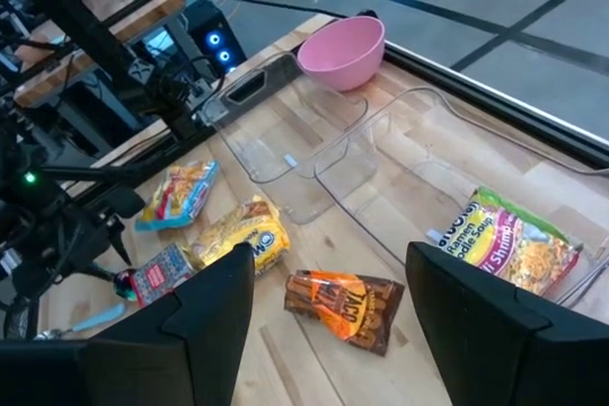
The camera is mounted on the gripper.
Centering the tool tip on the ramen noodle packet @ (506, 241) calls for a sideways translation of 17.4 centimetres right.
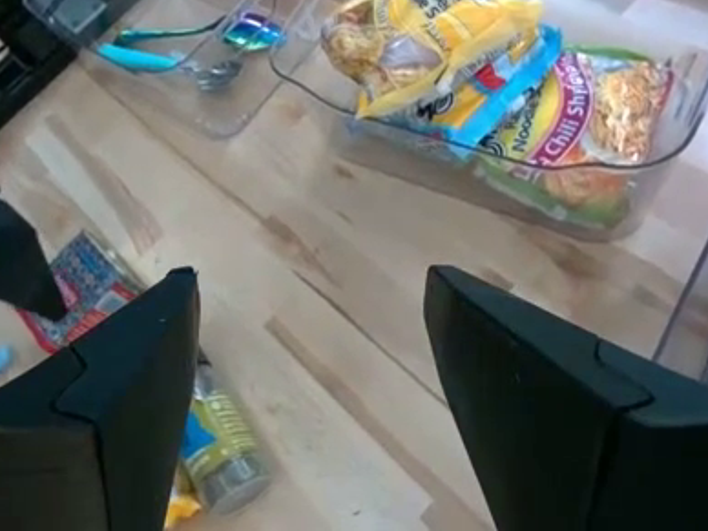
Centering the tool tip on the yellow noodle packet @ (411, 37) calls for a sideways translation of 7.6 centimetres right.
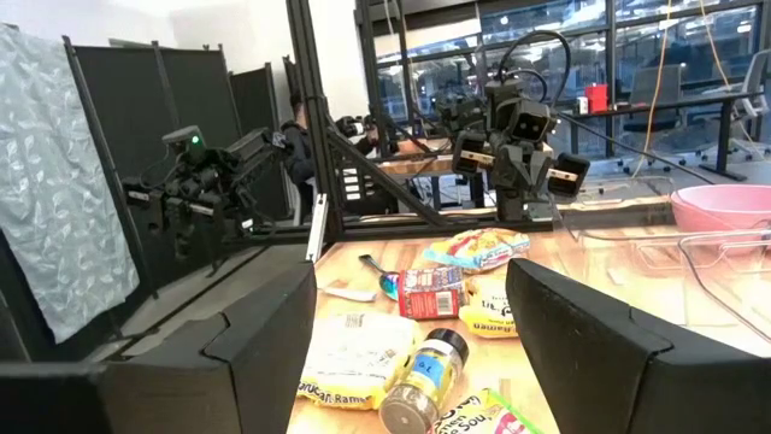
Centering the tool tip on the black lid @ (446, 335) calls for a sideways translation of 4.8 centimetres right.
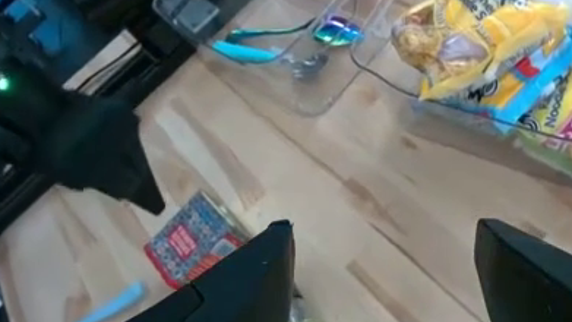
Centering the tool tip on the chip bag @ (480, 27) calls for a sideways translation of 8.6 centimetres right.
